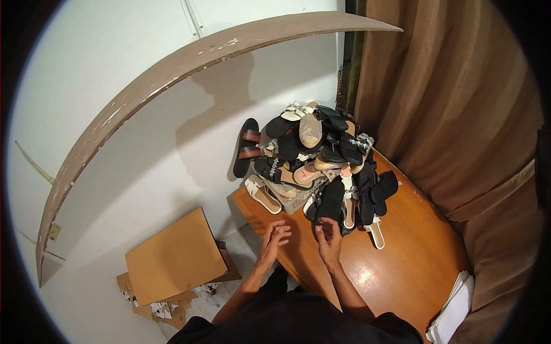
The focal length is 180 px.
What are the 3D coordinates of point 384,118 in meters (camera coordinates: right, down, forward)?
(0.513, -0.253, 0.733)

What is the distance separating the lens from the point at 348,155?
574mm

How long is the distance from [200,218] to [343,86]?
3.404ft

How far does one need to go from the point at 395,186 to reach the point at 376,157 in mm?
194

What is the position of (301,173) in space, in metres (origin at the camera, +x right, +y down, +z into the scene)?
(0.082, 0.014, 0.680)

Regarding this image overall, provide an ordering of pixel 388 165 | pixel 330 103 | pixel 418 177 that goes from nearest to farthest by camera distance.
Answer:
pixel 418 177, pixel 388 165, pixel 330 103

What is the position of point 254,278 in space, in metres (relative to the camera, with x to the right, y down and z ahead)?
(-0.066, 0.278, 0.390)

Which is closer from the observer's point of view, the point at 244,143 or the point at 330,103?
the point at 244,143

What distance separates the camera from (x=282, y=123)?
729mm

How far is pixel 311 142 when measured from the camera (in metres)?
0.629

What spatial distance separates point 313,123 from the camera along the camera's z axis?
68.1cm

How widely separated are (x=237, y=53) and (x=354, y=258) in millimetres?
797

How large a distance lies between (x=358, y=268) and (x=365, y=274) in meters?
0.043

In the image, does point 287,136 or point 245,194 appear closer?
point 287,136

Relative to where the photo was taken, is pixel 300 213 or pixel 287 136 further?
pixel 300 213

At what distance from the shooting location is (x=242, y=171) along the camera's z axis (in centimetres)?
77.0

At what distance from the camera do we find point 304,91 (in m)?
0.799

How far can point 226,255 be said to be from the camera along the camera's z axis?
4.174 feet

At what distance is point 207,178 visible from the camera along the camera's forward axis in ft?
2.737

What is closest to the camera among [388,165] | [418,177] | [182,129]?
[182,129]

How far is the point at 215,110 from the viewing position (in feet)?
1.955

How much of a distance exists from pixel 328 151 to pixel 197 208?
2.470 ft

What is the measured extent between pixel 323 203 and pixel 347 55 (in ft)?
2.347
